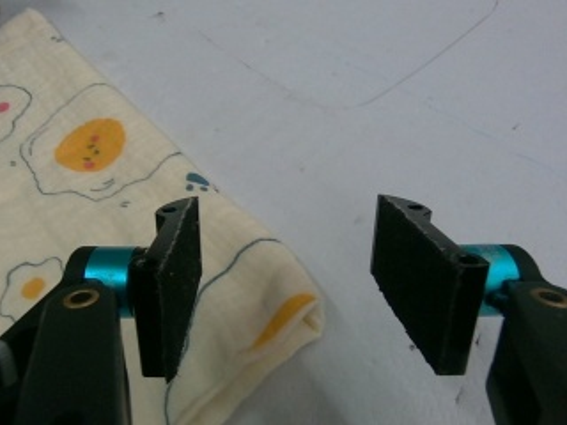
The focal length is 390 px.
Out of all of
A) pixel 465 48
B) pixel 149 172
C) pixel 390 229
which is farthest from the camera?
pixel 465 48

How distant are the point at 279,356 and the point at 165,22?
230mm

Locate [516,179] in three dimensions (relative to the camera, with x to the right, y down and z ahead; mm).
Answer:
(91, -13, 160)

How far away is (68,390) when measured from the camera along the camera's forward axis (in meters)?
0.045

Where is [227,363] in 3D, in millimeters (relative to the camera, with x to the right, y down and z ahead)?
(-19, 50, 126)

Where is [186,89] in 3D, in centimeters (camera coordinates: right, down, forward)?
(-5.4, -6.8, 21.0)

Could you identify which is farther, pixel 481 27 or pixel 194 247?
pixel 481 27

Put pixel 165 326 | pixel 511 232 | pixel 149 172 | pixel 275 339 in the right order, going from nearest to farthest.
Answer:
pixel 165 326 → pixel 275 339 → pixel 511 232 → pixel 149 172

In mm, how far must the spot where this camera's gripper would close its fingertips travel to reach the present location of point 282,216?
45

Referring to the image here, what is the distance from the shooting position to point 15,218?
16.7 centimetres

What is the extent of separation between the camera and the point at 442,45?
8.34 inches

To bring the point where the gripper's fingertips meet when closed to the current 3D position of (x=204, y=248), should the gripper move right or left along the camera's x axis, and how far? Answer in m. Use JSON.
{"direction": "left", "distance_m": 0.030}

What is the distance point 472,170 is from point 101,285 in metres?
0.149

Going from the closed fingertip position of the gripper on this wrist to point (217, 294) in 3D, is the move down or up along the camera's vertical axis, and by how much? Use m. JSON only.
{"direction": "down", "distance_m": 0.024}

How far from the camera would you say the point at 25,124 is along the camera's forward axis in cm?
20.5

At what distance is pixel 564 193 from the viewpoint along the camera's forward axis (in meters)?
0.155

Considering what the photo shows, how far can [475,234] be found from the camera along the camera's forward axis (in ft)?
0.484

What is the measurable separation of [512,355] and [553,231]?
99 millimetres

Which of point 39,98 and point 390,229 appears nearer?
point 390,229

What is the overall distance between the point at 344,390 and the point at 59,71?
24.2cm

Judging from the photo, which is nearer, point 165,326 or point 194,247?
point 165,326

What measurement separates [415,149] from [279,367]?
0.108 m

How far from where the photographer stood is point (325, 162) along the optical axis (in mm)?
173

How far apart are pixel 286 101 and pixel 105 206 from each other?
102mm

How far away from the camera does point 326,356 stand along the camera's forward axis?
0.414 feet

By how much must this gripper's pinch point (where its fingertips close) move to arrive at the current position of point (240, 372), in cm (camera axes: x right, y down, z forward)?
(-1.2, 4.6, 1.2)

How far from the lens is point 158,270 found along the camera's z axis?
68 millimetres
